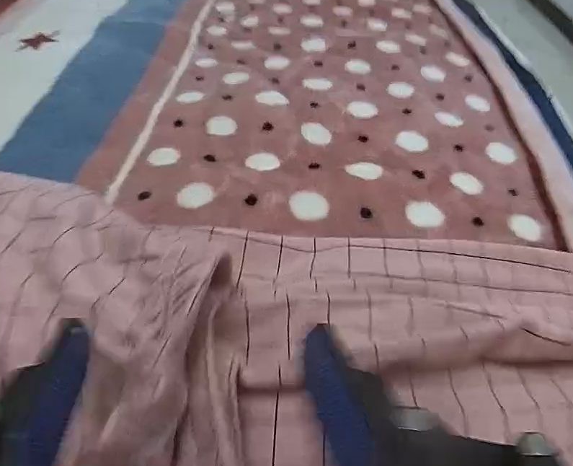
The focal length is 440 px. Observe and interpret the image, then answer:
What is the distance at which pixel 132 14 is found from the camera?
1.338 feet

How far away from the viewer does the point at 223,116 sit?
10.83 inches

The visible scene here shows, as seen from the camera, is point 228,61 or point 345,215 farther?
point 228,61

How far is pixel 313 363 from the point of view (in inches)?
4.50

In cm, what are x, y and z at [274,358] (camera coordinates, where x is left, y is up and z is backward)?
(0.3, -4.3, -15.1)

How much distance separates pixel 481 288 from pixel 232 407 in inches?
4.43

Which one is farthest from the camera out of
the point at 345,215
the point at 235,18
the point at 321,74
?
the point at 235,18

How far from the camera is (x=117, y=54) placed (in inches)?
13.63

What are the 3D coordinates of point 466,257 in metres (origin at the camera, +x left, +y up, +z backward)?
(-0.083, -0.012, -0.190)

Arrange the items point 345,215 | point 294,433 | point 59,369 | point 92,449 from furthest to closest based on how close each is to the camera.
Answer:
point 345,215
point 294,433
point 92,449
point 59,369

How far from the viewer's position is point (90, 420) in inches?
4.45

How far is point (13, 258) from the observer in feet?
0.508

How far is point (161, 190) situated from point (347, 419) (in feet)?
0.577

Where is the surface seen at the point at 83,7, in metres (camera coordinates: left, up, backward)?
(0.233, 0.274, -0.442)

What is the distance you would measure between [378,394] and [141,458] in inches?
2.95

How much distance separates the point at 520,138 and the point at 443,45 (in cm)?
12.9

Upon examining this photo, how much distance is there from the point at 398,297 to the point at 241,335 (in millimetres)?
62

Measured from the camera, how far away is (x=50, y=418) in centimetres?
7.6

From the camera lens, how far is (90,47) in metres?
0.359

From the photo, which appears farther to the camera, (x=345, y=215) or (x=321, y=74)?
(x=321, y=74)

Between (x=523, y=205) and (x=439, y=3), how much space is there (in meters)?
0.306

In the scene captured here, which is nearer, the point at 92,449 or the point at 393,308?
the point at 92,449

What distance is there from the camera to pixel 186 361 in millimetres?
141
